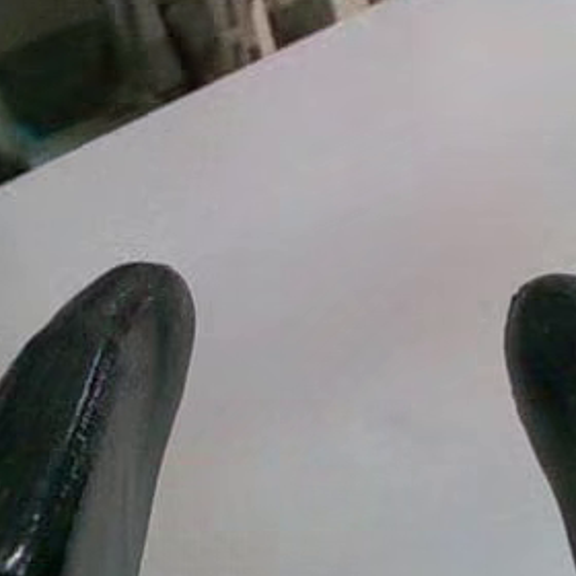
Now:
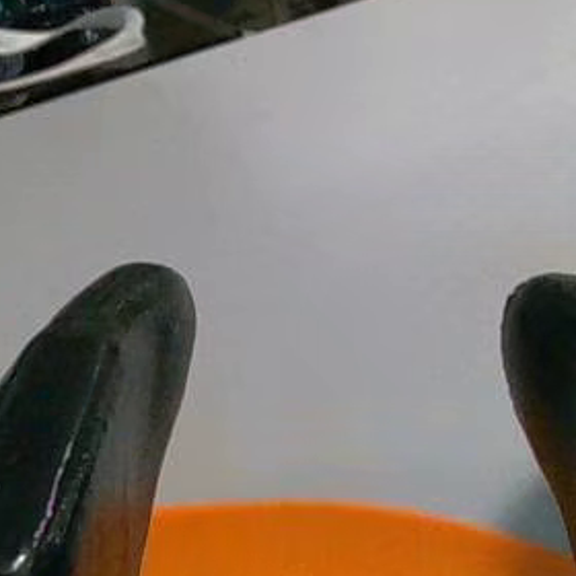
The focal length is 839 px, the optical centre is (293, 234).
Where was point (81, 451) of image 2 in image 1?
on the gripper
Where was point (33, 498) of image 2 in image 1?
on the gripper
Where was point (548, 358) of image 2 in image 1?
on the gripper
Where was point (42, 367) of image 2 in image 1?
on the gripper
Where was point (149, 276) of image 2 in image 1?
on the gripper
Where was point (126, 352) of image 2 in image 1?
on the gripper
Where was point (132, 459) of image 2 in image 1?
on the gripper
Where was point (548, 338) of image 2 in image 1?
on the gripper
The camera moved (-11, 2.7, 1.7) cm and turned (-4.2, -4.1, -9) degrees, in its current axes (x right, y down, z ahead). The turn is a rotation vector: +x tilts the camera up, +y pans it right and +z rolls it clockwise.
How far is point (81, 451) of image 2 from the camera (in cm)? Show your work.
Same point in image 1: it moves with the camera, so can't triangulate
Depth ≈ 6.5 cm
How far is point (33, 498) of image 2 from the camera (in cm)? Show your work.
Same point in image 1: it moves with the camera, so can't triangulate
Depth ≈ 6.1 cm
